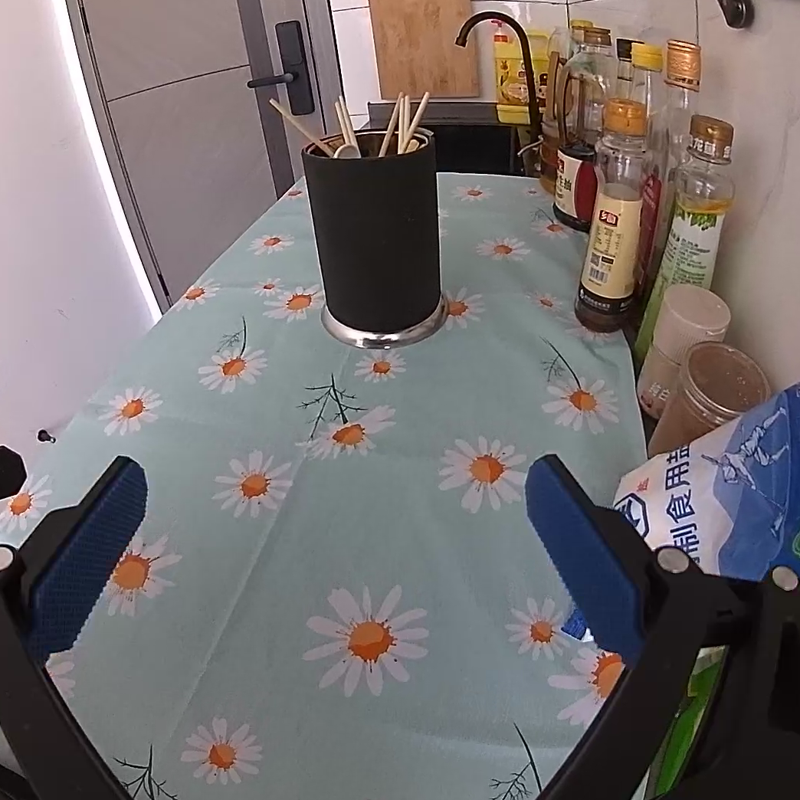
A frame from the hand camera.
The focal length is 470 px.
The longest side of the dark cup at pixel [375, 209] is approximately nineteen centimetres.
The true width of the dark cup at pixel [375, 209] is ten centimetres.
